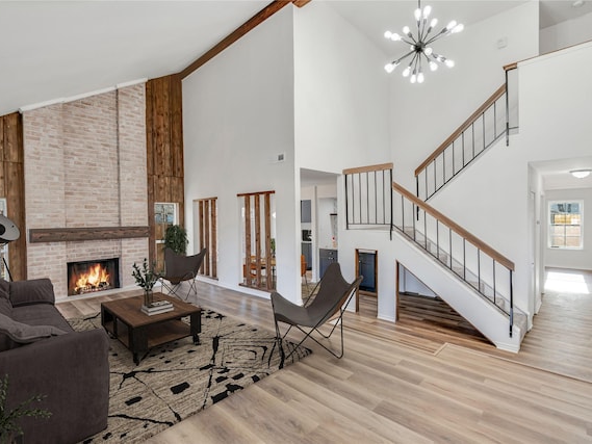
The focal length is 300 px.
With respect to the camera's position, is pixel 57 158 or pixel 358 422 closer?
pixel 358 422

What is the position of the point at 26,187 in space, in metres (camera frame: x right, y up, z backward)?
(-4.62, 0.59, -4.99)

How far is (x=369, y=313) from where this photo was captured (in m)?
4.73

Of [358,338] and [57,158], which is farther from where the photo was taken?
[57,158]

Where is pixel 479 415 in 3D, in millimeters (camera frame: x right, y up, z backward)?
(1374, -1457, -2332)

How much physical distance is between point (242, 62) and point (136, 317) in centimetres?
499

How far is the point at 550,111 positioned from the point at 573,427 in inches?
145

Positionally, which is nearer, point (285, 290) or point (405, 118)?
point (285, 290)

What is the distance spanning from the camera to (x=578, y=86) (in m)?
3.89

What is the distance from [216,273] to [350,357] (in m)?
4.20

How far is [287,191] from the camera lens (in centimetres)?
507

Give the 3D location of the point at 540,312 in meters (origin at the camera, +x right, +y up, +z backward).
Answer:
(3.88, -1.44, -4.97)

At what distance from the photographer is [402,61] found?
22.4 feet

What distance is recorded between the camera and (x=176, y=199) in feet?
24.2

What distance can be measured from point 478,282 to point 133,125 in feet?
23.0

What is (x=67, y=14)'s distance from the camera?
7.53ft

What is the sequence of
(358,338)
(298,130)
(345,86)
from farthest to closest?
1. (345,86)
2. (298,130)
3. (358,338)

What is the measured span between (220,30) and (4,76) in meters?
3.69

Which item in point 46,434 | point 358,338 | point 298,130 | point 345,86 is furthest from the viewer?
point 345,86

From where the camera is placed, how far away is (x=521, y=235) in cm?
436

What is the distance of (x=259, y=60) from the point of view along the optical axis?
5504 mm

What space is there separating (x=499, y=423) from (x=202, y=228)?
6.29 meters

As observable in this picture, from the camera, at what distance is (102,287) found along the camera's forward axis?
5.96m
